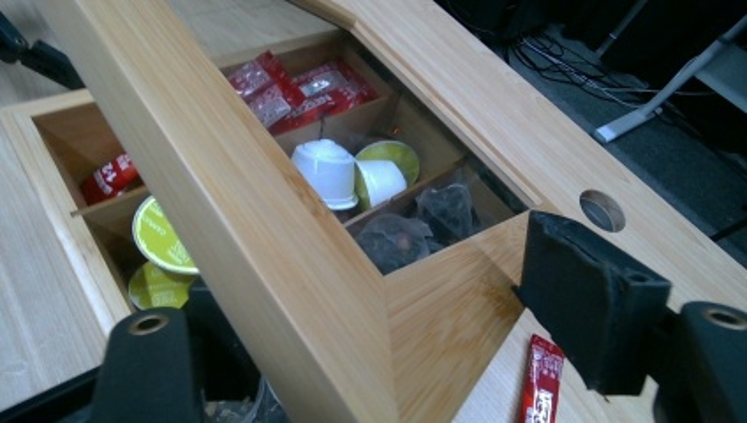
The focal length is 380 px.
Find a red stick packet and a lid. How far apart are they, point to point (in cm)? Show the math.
Red stick packet: pixel (536, 385), depth ≈ 25.0 cm
Lid: pixel (159, 244), depth ≈ 17.7 cm
Offset in the image plane ≈ 22.9 cm
Depth offset = 25.0 − 17.7 = 7.3 cm
Total distance = √(offset in the image plane² + depth offset²) = √(22.9² + 7.3²) = 24.0 cm
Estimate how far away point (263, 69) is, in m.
0.250
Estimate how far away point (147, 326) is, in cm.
6.5
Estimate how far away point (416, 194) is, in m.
0.230
